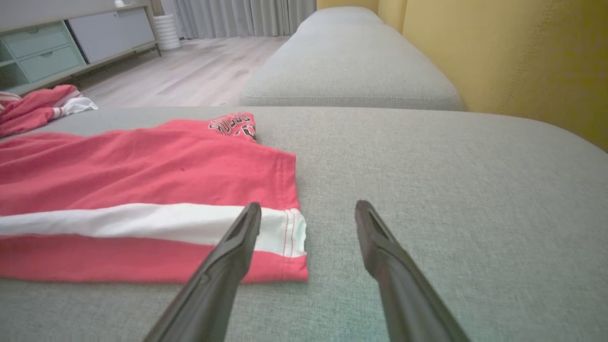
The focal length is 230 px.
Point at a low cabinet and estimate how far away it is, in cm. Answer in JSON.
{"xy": [109, 31], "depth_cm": 192.8}
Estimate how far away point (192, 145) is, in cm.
20.8
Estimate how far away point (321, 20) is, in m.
1.399
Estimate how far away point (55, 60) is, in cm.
156.8
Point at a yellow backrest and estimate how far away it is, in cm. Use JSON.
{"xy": [499, 56], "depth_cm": 46.1}
